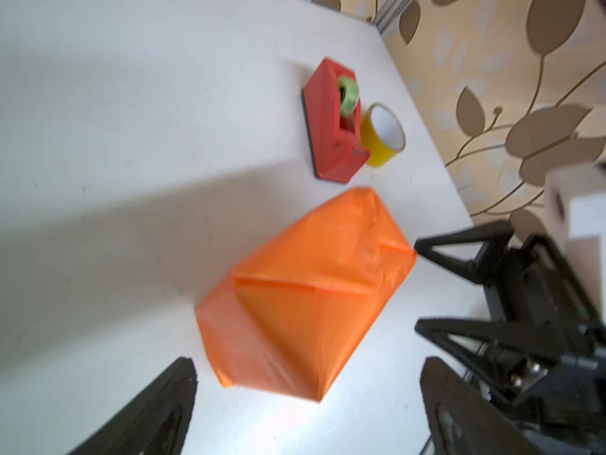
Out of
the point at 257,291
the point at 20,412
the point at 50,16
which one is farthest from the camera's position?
the point at 50,16

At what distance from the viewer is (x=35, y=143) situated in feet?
0.69

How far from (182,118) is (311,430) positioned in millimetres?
336

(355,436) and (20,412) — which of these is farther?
(355,436)

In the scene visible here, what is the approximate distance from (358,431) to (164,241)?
0.28m

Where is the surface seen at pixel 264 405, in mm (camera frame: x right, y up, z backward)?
(-36, -155, -237)

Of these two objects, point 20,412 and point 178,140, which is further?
point 178,140

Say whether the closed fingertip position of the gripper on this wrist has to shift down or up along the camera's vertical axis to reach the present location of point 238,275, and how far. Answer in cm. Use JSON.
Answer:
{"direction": "up", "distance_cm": 2.7}

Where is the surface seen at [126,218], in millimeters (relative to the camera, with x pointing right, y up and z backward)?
(-155, 7, -228)

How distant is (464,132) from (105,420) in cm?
78.4

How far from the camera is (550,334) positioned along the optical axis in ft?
0.51

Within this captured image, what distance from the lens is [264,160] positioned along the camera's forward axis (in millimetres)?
327

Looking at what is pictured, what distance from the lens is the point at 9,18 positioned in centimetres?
23.1

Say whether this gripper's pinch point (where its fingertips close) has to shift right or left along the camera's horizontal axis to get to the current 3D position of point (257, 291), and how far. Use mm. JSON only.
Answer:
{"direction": "left", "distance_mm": 26}

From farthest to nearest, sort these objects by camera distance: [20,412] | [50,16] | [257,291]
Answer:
[50,16] → [20,412] → [257,291]

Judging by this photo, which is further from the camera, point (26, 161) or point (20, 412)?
point (26, 161)

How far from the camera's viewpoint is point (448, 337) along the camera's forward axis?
0.600 feet

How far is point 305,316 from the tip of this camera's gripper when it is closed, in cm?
4.1

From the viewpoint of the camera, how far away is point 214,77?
328 millimetres

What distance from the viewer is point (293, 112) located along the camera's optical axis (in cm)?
38.5

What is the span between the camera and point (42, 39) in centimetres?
23.9

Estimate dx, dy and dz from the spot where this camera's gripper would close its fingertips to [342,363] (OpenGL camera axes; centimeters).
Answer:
(2.0, -1.8, -4.3)

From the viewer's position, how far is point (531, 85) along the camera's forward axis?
51.5 centimetres

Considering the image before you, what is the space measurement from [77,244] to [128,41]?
0.22 meters

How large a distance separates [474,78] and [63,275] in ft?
2.59

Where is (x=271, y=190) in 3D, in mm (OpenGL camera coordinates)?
(-39, 43, -318)

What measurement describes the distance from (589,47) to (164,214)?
0.74 metres
